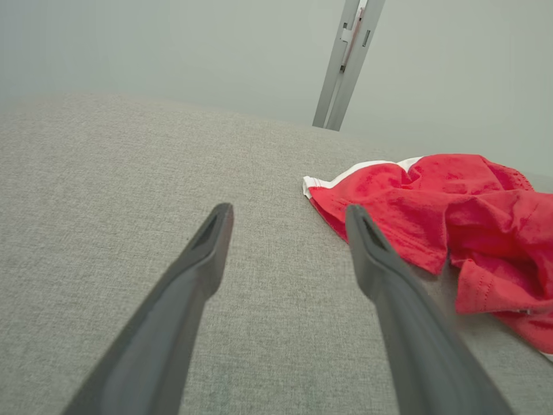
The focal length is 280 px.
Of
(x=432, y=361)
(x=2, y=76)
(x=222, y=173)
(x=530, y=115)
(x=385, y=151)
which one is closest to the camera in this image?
(x=432, y=361)

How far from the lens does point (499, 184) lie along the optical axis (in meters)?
0.271

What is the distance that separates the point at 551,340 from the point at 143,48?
2.728ft

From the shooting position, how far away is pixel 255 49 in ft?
2.140

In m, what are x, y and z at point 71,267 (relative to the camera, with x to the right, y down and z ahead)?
(-0.135, 0.039, 0.184)

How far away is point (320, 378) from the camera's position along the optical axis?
0.166m

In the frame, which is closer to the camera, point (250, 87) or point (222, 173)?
point (222, 173)

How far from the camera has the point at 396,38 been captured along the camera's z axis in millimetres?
629

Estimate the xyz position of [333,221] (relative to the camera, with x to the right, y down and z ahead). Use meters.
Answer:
(0.051, 0.012, 0.252)

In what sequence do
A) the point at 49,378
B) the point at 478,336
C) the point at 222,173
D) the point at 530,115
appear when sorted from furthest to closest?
the point at 530,115 → the point at 222,173 → the point at 478,336 → the point at 49,378

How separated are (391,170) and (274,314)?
19.0 cm

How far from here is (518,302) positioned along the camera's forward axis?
0.535 ft

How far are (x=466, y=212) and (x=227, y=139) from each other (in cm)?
25.9

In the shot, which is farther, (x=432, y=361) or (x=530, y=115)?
(x=530, y=115)

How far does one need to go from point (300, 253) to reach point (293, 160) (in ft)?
0.463

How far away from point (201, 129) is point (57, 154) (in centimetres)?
15.4

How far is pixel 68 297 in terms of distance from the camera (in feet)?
0.559

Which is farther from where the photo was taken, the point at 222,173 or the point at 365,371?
the point at 222,173

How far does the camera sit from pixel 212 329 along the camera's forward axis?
17.3cm

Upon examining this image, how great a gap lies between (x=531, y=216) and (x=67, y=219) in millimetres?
337

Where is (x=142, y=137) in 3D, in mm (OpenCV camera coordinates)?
(-151, -79, 314)

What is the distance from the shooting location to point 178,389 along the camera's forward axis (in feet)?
0.212

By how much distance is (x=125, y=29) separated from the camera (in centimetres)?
62.0
